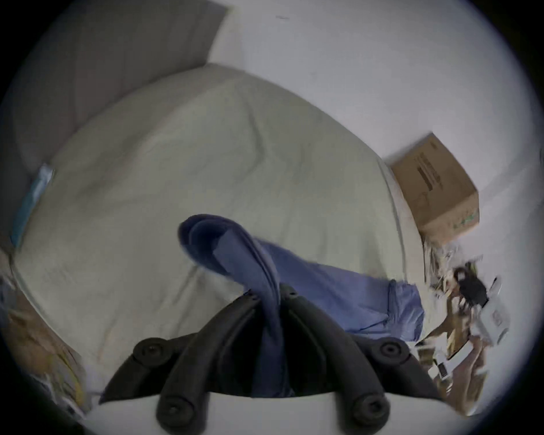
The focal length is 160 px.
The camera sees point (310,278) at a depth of 24.8 cm.
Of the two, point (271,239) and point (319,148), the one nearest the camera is point (271,239).
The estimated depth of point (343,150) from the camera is 62.6 cm.
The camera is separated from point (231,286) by 19.9 cm.
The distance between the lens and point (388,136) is 87.6 cm.
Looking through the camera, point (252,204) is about 27.5 cm away.
